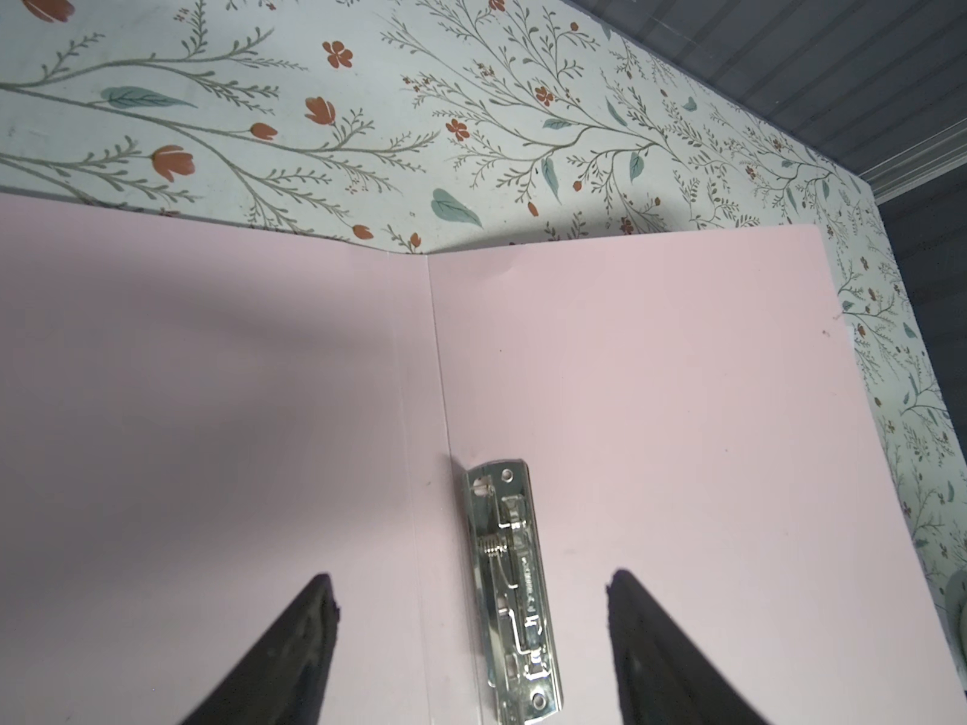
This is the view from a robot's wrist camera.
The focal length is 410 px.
<question>Which way should I jog the tool to line it up with the pink board at (174, 416), left or right?
a. left
b. right</question>
<answer>a</answer>
<question>Suppose you drive the end effector forward by 3 centimeters. Would you still come up short of the pink board at (174, 416)?
a. Yes
b. No</question>
<answer>a</answer>
